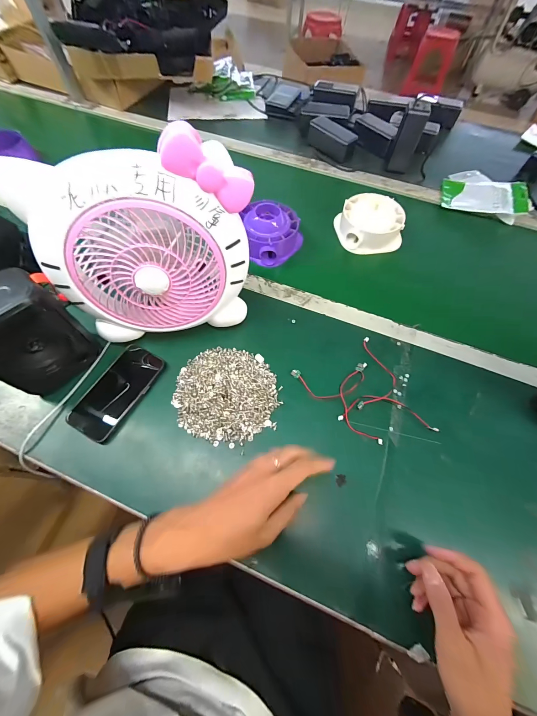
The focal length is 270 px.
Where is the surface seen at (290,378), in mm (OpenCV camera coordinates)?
(36, 33, 442)

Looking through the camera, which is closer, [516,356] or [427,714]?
[427,714]

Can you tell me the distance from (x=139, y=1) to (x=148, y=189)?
3.051ft

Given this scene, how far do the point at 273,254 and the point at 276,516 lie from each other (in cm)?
46.1

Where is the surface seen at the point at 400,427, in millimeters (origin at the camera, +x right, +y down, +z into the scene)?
(199, 104, 413)

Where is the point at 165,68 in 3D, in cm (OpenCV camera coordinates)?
(-27.0, -76.3, 72.4)

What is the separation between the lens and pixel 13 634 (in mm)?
240

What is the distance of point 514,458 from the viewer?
1.292 feet

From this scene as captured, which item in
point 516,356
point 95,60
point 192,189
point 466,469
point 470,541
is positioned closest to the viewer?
point 192,189

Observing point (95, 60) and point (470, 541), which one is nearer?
point (470, 541)

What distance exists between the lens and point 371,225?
569 mm

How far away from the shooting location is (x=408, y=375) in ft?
1.48

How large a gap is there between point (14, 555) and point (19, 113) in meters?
1.34

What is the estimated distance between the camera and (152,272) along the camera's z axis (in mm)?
346

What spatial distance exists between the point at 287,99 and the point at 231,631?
1.18m

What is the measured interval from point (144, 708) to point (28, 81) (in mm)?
1472

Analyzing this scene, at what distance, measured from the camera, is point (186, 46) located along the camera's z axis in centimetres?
71.1

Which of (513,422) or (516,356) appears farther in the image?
(516,356)

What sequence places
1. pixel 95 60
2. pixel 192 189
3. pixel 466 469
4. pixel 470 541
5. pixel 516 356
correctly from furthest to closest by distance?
pixel 95 60 > pixel 516 356 > pixel 466 469 > pixel 470 541 > pixel 192 189

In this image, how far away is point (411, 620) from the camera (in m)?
0.31

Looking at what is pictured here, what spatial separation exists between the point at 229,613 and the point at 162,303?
441 mm

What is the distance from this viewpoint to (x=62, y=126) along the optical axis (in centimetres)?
89.8

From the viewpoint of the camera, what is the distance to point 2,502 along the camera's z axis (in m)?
0.40
